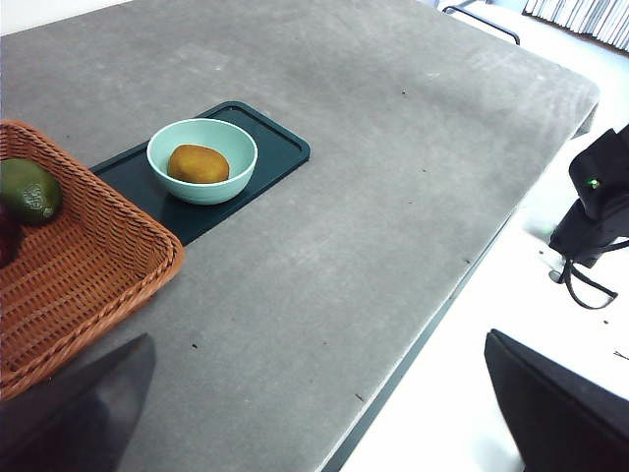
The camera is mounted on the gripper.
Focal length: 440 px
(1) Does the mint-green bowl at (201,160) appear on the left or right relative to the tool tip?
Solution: left
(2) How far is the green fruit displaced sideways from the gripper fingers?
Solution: left 0.285 m
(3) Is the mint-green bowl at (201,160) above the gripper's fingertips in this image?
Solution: yes
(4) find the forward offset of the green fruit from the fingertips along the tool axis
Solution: about 0.314 m
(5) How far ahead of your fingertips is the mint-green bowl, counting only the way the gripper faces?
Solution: about 0.403 m
